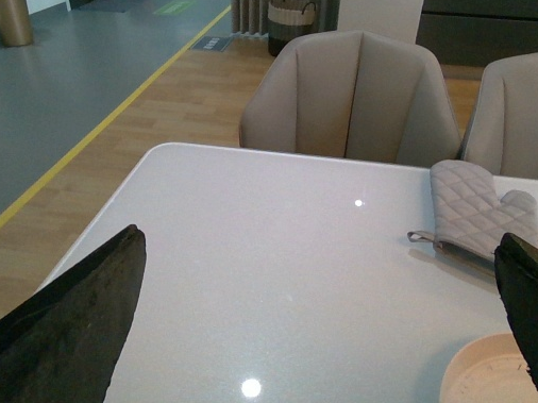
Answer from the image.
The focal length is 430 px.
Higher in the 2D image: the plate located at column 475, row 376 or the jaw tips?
The jaw tips.
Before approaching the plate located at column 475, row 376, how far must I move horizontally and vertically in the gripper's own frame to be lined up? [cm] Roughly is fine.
19 cm right, then 33 cm down.
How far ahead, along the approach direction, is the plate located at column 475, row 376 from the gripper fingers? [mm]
173 mm.
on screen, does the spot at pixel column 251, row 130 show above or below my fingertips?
Above.
